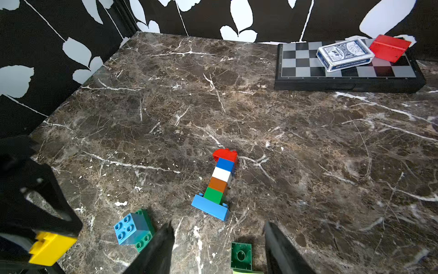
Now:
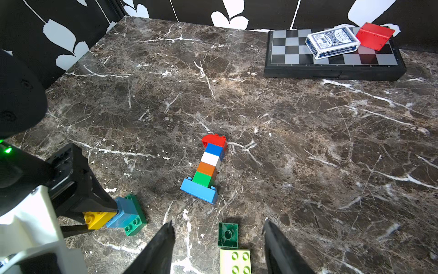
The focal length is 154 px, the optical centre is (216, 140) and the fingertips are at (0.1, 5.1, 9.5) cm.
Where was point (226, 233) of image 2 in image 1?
[239, 253]
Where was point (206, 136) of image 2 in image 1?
[217, 151]
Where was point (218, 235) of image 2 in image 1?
[231, 256]
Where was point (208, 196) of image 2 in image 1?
[219, 213]
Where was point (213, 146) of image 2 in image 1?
[224, 161]
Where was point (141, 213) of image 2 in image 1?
[152, 229]
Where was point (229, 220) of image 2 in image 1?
[242, 239]
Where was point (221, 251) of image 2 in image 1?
[233, 272]
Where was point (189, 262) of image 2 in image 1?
out of view
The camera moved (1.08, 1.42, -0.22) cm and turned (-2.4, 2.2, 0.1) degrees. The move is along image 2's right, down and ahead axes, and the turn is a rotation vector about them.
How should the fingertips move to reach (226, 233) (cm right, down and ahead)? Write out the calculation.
In image 1: (239, 253)
Lens distortion: small
Without the rotation = (239, 253) rotated by (2.4, -2.2, -0.1) degrees = (233, 243)
Shift in y = 243 - 233 = 10 px
Pixels from centre = 243 - 140 = 103 px
Depth = (focal length × move down - pixels from centre × move ahead) / shift = (154 × 1.42 - 103 × (-0.22)) / 10 = (218.68 - (-22.66)) / 10 = 241.34 / 10 = 24.1 cm
Right of the camera ≈ 1.5 cm
Down from the camera ≈ 13.5 cm
Offset = (right, down, depth) - fingertips = (1.5, 13.5, 24.1) - (0.1, 5.1, 9.5) = (1.4, 8.4, 14.6) cm
If I closed now, would that point be between the fingertips? no
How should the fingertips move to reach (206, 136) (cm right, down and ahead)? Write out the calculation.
In image 1: (217, 151)
Lens distortion: small
Without the rotation = (217, 151) rotated by (2.4, -2.2, -0.1) degrees = (211, 145)
Shift in y = 145 - 136 = 9 px, too small to triangulate
Estimated depth ≈ 31.7 cm
Right of the camera = (x - centre x) × depth / focal length = (206 - 216) × 31.7 / 154 = -2.1 cm
Down from the camera = (y - centre y) × depth / focal length = (136 - 140) × 31.7 / 154 = -0.8 cm
Offset = (right, down, depth) - fingertips = (-2.1, -0.8, 31.7) - (0.1, 5.1, 9.5) = (-2.2, -5.9, 22.2) cm
If I closed now, would that point be between the fingertips? no
